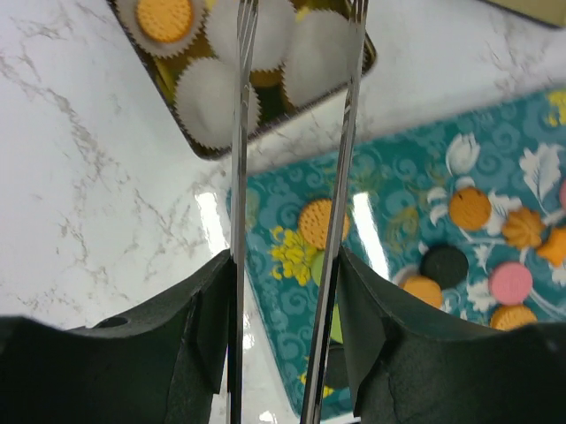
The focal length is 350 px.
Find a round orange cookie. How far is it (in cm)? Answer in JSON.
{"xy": [470, 207], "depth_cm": 34.0}
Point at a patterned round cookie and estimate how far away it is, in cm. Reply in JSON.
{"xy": [164, 19], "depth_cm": 29.4}
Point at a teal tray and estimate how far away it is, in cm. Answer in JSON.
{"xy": [504, 149], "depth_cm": 34.3}
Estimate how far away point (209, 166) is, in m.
0.336
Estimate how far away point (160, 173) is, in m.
0.335
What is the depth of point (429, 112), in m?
0.338
